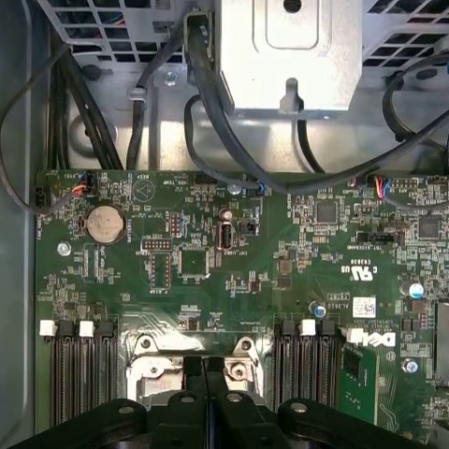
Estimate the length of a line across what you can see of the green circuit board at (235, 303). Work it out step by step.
True span: about 22.5 cm
Edge pixels: (36, 299), (436, 309)
Span in pixels = sqrt((436 - 36)^2 + (309 - 299)^2) = 400 px
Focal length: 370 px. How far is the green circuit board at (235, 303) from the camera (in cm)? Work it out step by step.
Distance = focal length * true span / span in pixels = 370 * 22.5 / 400 = 20.8 cm
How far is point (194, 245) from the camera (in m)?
0.207
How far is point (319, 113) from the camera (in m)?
0.129
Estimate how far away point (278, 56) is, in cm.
12.5
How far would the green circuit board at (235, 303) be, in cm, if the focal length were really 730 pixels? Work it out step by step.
Distance = focal length * true span / span in pixels = 730 * 22.5 / 400 = 41.1 cm
